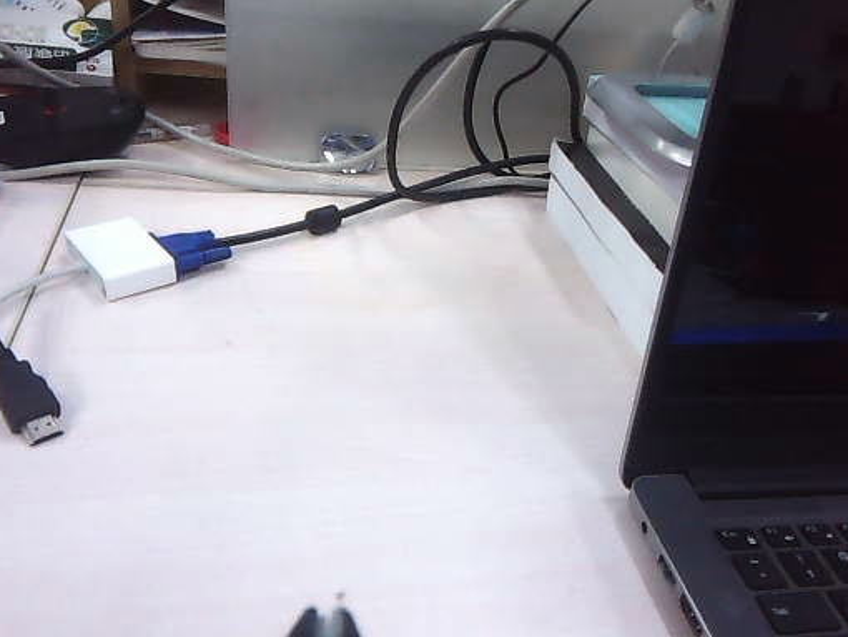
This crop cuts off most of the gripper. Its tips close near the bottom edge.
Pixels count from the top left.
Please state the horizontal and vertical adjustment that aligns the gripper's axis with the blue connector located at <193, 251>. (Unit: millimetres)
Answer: Left: 108 mm, down: 83 mm
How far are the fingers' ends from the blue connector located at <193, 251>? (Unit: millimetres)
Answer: Around 348 mm
